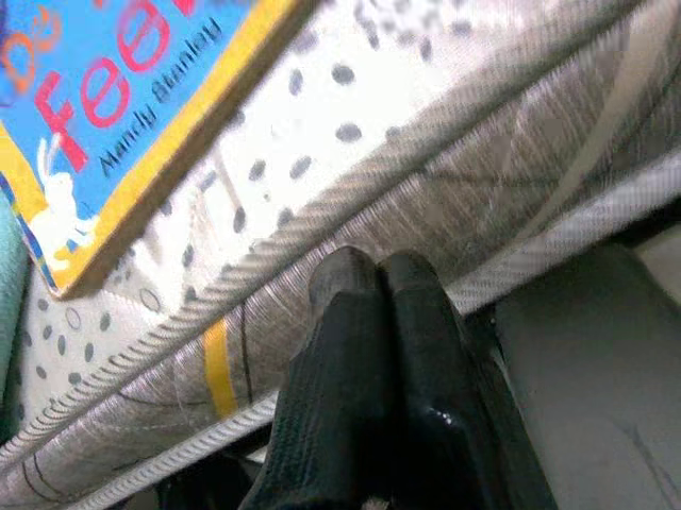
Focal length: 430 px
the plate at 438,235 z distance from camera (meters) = Can't see any plate.
measured depth of the book at 118,96 (meters) = 0.158
proximity winner the spot at pixel 167,20 vs the spot at pixel 538,16 = spot at pixel 538,16
